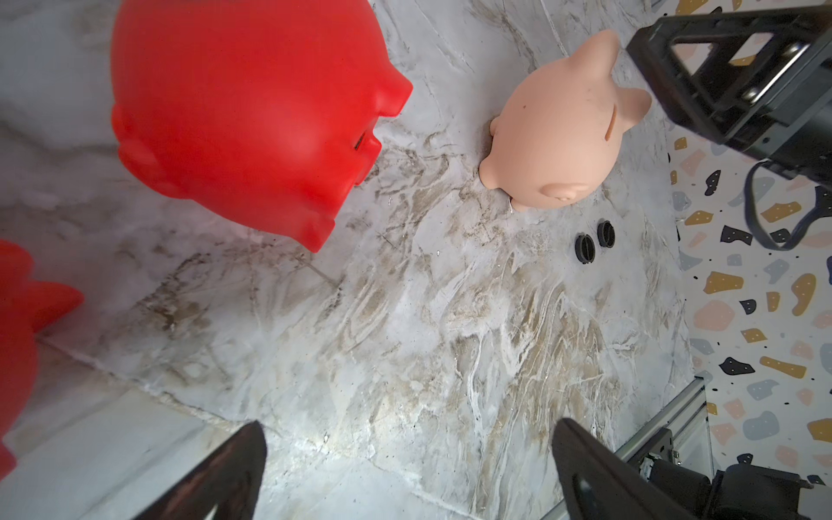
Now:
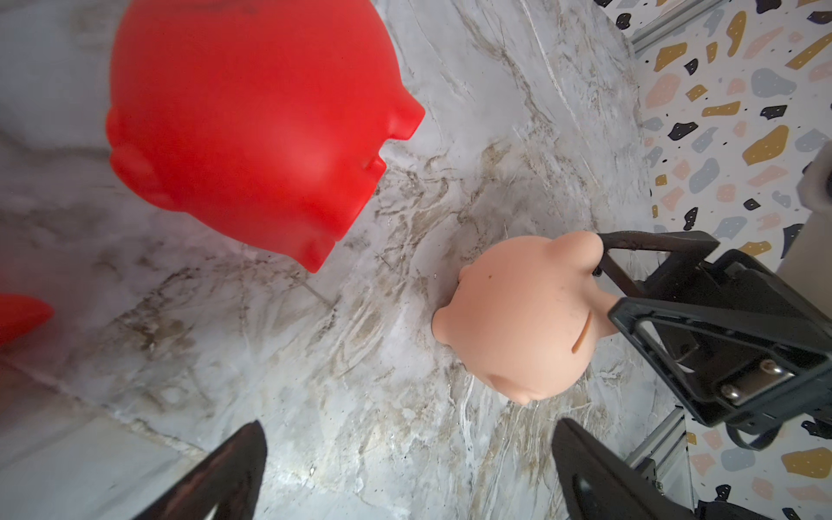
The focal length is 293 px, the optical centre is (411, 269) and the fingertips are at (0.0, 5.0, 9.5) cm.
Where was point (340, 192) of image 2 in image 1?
[330, 171]
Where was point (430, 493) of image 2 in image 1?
[439, 459]
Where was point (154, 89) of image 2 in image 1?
[149, 83]
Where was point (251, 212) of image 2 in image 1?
[249, 196]
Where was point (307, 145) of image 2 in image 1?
[295, 128]
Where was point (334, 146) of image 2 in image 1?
[321, 127]
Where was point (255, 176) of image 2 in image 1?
[248, 160]
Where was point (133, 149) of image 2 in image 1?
[138, 142]
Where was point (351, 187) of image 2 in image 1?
[340, 166]
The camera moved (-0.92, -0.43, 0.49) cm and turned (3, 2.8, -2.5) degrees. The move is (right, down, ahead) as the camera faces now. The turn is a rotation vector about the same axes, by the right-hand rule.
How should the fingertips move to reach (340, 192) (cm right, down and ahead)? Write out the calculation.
In image 1: (330, 171)
Lens distortion: small
Without the rotation = (330, 171) rotated by (-3, -2.8, 2.5) degrees = (320, 183)
Disparity in x = 320 - 340 = -20 px
Pixels from centre = 320 - 411 = -91 px
Depth = (focal length * move right - pixels from centre * move ahead) / disparity = (293 * (-0.92) - (-91) * 0.49) / (-20) = (-269.56 - (-44.59)) / (-20) = -224.97 / (-20) = 11.2 cm
Right of the camera = (x - centre x) * depth / focal length = (340 - 411) * 11.2 / 293 = -2.7 cm
Down from the camera = (y - centre y) * depth / focal length = (192 - 269) * 11.2 / 293 = -2.9 cm
From the fingertips = (right, down, depth) - fingertips = (-2.7, -2.9, 11.2) - (0.0, 5.0, 9.5) = (-2.7, -7.9, 1.7) cm
If I closed now, would that point be between the fingertips? no
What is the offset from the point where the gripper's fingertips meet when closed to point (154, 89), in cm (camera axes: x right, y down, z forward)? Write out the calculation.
In image 1: (149, 83)
Lens distortion: small, but non-square pixels can throw off triangulation
Depth: about 8.5 cm
Right of the camera: about -7.4 cm
Down from the camera: about -4.9 cm
From the fingertips = (right, down, depth) - fingertips = (-7.4, -4.9, 8.5) - (0.0, 5.0, 9.5) = (-7.4, -9.9, -1.0) cm
If I closed now, would that point be between the fingertips? no
